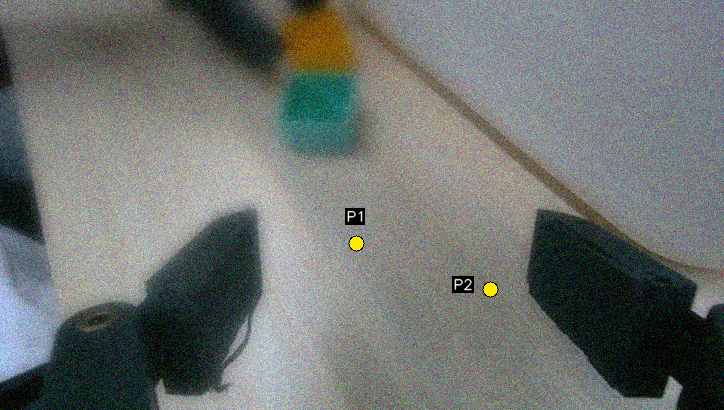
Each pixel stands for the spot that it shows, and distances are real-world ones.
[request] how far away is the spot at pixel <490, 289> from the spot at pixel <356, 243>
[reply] 5.5 centimetres
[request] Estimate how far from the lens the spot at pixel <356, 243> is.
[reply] 15.3 centimetres
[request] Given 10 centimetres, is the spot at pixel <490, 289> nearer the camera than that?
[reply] no
